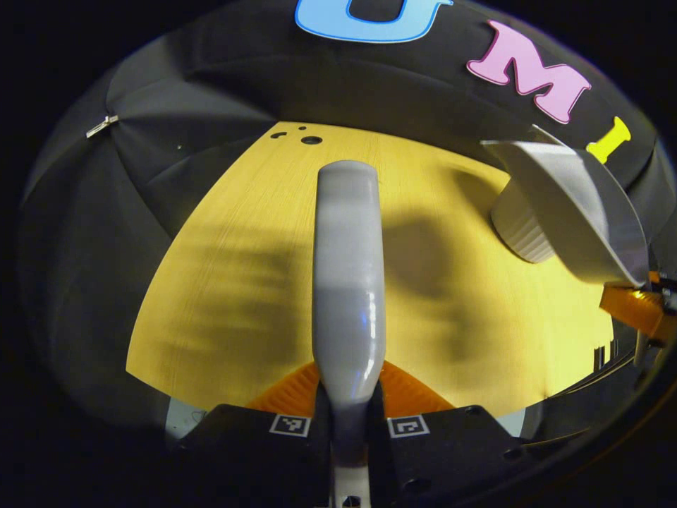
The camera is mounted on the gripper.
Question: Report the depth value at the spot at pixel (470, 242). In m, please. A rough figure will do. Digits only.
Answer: 0.36

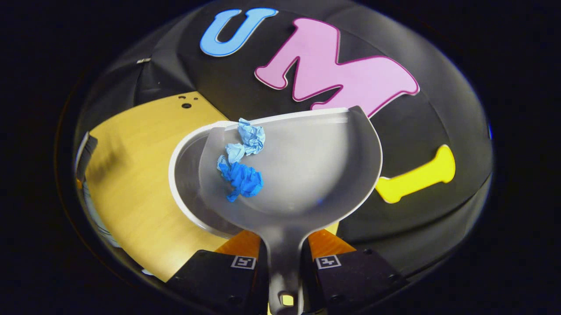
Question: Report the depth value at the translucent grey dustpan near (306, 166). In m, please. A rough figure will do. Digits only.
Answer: 0.16

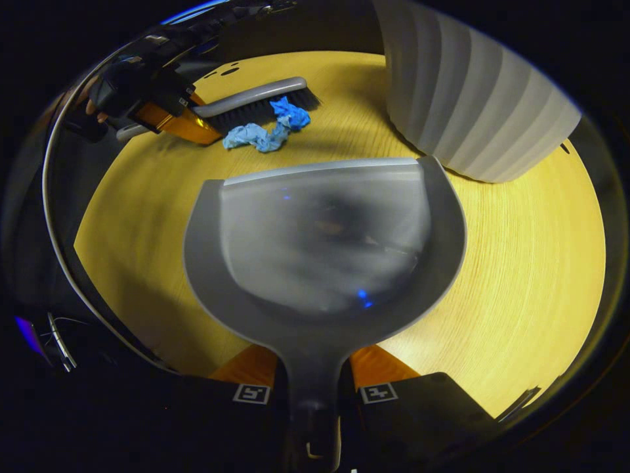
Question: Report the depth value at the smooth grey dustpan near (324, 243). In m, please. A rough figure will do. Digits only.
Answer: 0.15

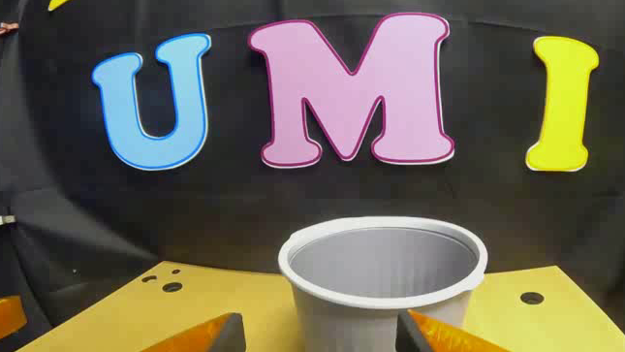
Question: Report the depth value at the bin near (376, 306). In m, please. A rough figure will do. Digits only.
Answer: 0.20

